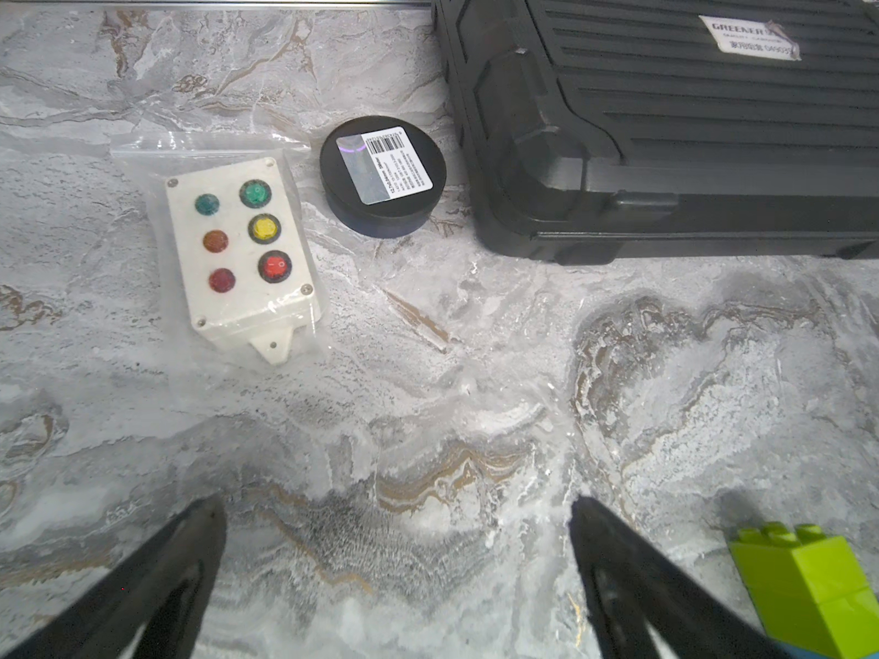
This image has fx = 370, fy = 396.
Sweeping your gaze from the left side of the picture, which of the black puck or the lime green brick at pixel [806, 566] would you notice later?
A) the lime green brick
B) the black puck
A

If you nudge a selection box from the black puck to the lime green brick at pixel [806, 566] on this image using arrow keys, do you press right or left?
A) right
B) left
A

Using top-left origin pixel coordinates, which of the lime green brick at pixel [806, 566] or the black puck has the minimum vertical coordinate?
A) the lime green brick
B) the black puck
B

